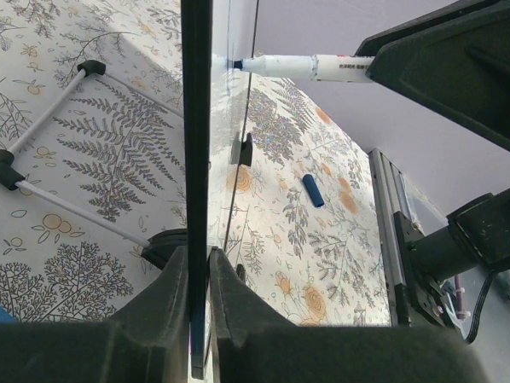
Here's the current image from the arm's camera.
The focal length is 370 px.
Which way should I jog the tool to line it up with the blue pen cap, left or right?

right

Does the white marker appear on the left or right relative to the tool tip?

right

